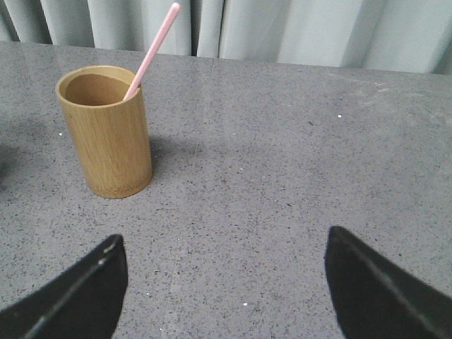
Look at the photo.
Input: Before approaching the pale pink chopstick, how far must I move horizontally and vertically to be lined up?
Output: Left 8.7 centimetres / up 2.8 centimetres
Input: Tell me how far the end effector's fingertips are from the yellow-brown bamboo holder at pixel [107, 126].
Output: 25.2 centimetres
Input: Report the distance the pale pink chopstick lies ahead of the fingertips along the gripper's heading.
Output: 24.7 centimetres
